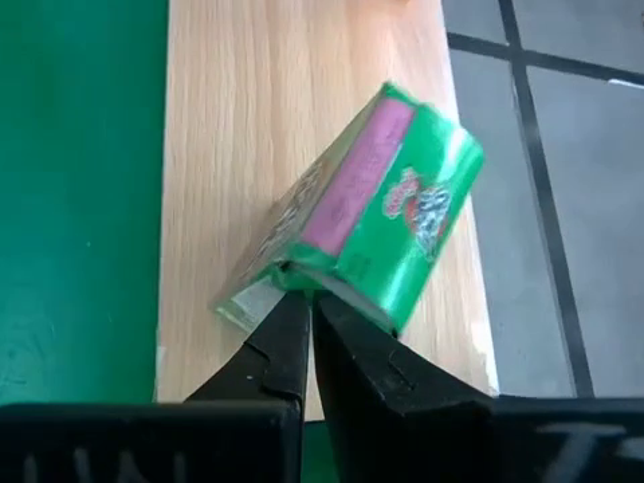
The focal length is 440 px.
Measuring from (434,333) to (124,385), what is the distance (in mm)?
178

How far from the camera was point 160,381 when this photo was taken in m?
0.200

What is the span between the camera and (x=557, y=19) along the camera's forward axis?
1827mm

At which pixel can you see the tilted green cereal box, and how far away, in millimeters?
(366, 222), 116 millimeters

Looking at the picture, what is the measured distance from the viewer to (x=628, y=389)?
1.474m

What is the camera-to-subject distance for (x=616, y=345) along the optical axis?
1.501 m

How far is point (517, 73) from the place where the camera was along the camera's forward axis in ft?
5.449

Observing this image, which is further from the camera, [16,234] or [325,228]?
[16,234]

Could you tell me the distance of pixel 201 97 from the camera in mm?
243

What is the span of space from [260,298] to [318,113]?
0.161 m

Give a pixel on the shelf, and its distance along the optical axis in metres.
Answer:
(240,122), 0.248 metres

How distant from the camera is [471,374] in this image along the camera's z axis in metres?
0.265

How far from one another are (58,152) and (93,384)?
0.136 meters

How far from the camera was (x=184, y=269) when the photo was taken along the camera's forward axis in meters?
0.217

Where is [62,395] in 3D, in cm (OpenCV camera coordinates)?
(-13.7, 8.1, 21.8)

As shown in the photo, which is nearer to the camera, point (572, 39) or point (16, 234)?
point (16, 234)

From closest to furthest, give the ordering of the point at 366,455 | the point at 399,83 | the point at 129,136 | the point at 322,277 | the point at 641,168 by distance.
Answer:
the point at 366,455 → the point at 322,277 → the point at 129,136 → the point at 399,83 → the point at 641,168

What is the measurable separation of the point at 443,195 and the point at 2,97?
0.259m

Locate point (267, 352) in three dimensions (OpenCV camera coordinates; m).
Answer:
(-0.009, 0.018, 0.072)
